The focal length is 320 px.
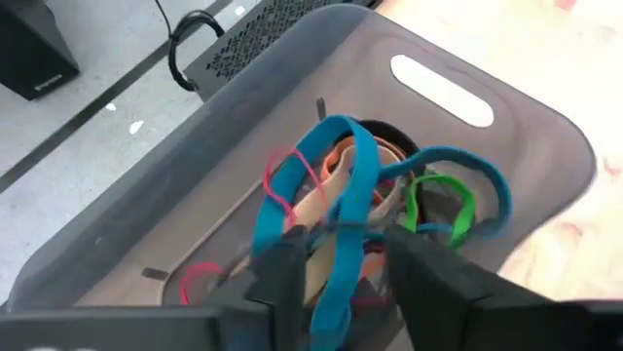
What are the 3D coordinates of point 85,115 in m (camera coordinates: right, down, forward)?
(-0.968, -0.267, 1.319)

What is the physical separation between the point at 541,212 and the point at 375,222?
0.236ft

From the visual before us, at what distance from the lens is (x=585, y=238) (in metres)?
0.179

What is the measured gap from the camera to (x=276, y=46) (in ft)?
0.475

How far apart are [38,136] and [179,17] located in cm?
80.5

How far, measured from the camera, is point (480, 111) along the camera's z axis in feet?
0.473

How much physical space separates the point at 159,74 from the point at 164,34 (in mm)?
237

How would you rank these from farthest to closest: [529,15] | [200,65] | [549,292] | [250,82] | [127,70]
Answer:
1. [127,70]
2. [200,65]
3. [529,15]
4. [549,292]
5. [250,82]

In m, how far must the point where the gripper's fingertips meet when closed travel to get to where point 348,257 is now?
0.050

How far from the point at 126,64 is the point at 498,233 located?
1660 millimetres

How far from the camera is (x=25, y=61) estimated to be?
1221 mm

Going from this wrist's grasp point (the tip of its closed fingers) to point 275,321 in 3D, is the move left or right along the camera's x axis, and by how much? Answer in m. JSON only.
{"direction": "left", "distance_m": 0.018}

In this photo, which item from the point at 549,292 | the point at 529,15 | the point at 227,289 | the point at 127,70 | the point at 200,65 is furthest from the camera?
the point at 127,70

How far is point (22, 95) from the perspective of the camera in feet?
4.235

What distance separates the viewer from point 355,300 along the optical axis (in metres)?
0.168

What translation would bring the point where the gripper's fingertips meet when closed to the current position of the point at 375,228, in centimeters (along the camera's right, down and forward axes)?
(2.2, 0.7, 5.4)

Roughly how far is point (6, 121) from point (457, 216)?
72.38 inches

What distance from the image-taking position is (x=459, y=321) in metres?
0.060

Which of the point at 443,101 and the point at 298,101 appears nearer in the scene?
the point at 443,101

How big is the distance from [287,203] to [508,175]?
11.0 cm

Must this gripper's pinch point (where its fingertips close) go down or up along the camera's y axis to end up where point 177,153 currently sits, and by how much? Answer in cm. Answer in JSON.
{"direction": "up", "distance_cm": 3.0}

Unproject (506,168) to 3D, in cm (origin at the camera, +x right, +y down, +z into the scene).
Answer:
(9.1, -0.5, 14.8)

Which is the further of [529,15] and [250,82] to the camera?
[529,15]

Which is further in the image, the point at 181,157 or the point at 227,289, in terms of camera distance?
the point at 181,157

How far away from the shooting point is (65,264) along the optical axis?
0.123 meters

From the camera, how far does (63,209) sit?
45.50 inches

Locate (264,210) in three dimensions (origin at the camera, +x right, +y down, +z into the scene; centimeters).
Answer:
(-2.7, 1.7, 17.2)
